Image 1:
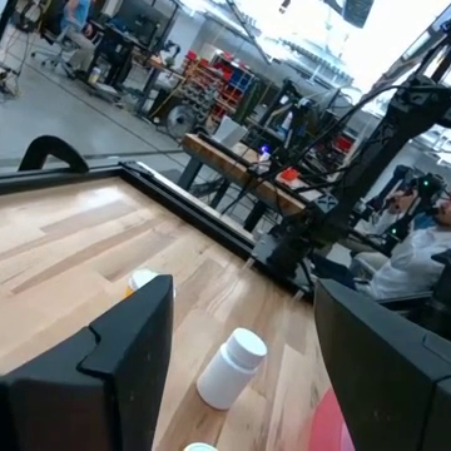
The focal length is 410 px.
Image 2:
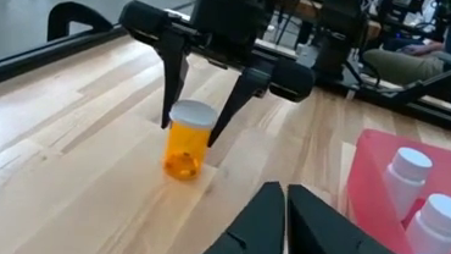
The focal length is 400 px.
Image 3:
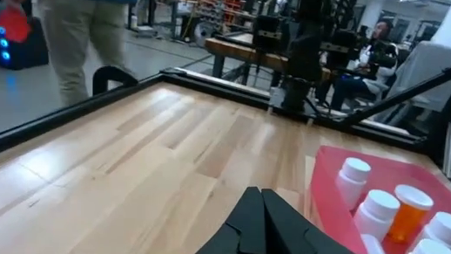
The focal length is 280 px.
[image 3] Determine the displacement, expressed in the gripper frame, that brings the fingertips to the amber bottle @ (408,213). Right by 8.1 in, down by 5.3 in and forward by 8.4 in.
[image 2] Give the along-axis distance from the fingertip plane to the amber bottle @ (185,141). 9.9 in.
